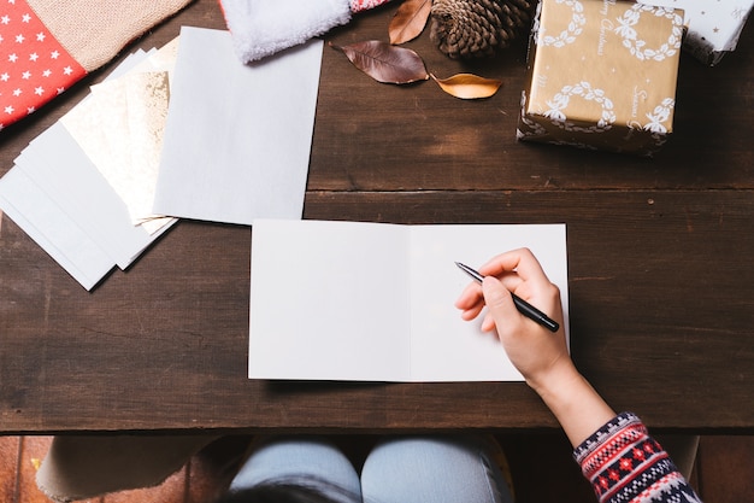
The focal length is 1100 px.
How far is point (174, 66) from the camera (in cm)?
106.2
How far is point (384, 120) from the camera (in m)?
1.064
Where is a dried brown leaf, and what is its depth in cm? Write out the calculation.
Pixel: (386, 62)
Edges: (333, 46), (428, 74)
Span in pixels = sqrt((428 - 333)^2 + (74 - 46)^2) = 99 px
Real span ≈ 9.6 cm
Depth = focal length * real span / span in pixels = 1100 * 9.6 / 99 = 106.7 cm
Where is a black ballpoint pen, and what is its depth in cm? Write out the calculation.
Pixel: (518, 303)
Edges: (457, 262), (558, 328)
Span in pixels = sqrt((558 - 457)^2 + (328 - 262)^2) = 121 px
Real span ≈ 11.0 cm
Depth = focal length * real span / span in pixels = 1100 * 11.0 / 121 = 100.0 cm
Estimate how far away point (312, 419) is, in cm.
101.9
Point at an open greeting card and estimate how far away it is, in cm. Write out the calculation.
Pixel: (381, 299)
Edges: (251, 311), (566, 282)
Span in pixels = sqrt((566 - 251)^2 + (311 - 282)^2) = 316 px
Real span ≈ 29.9 cm
Depth = focal length * real span / span in pixels = 1100 * 29.9 / 316 = 104.1 cm
